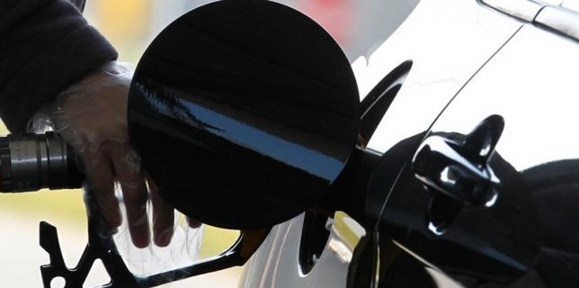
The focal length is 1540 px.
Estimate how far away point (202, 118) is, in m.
1.26
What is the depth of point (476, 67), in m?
1.27
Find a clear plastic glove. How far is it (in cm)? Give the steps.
Position in the image: (111, 152)
Edge pixels: (81, 80), (160, 246)
Apparent span = √((160 − 81)² + (246 − 80)²) = 184 px
Physical span ≈ 16.5 cm
Distance = focal length × physical span / apparent span = 1540 × 16.5 / 184 = 138.1 cm
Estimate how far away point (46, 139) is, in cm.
133.9
